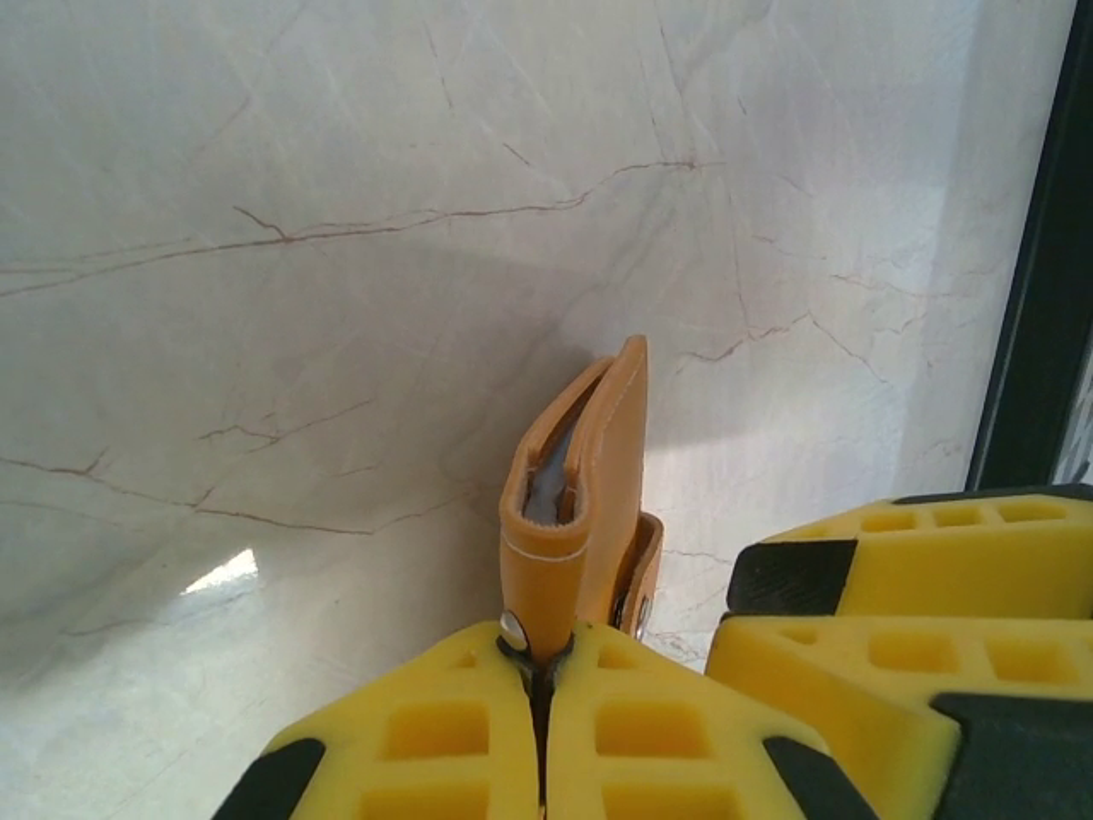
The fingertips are 0.04 m off the floor.
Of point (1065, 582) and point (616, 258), point (616, 258) is lower.
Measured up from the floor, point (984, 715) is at 0.09 m.
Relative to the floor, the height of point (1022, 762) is 0.09 m.
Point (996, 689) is 0.09 m above the floor.
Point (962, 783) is 0.09 m above the floor.
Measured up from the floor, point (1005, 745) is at 0.09 m.
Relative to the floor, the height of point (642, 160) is 0.00 m.
